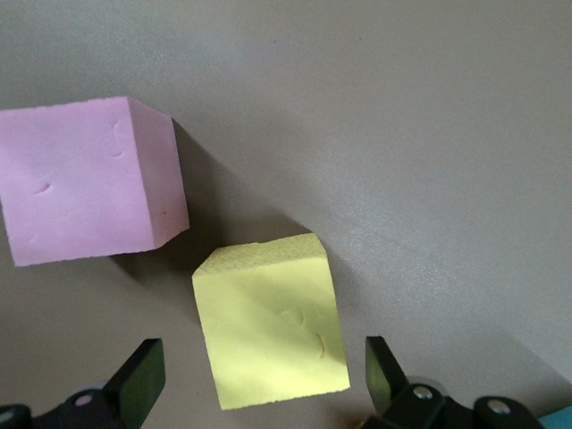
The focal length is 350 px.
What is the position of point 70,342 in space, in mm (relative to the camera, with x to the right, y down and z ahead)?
(-132, 77, 207)

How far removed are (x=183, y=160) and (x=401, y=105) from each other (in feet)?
0.422

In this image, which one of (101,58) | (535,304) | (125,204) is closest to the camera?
(125,204)

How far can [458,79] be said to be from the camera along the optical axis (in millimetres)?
197

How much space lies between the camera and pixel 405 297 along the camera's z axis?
0.689 ft

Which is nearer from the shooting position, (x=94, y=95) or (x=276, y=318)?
(x=276, y=318)

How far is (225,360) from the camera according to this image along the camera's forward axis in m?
0.149

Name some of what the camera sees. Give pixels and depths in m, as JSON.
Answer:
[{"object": "small yellow foam cube", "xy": [270, 319], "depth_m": 0.148}]

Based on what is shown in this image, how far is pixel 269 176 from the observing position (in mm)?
200

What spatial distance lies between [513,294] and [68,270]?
270mm

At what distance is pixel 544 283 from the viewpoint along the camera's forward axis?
0.694ft

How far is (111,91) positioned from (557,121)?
25.7cm

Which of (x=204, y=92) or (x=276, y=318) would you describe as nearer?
(x=276, y=318)

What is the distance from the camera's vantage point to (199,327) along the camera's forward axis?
209mm

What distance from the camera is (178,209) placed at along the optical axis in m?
0.183

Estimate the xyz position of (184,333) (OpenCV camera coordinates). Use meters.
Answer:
(-0.063, 0.071, 0.209)

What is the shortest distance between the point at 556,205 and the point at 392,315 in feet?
0.389

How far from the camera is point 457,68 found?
0.196 metres
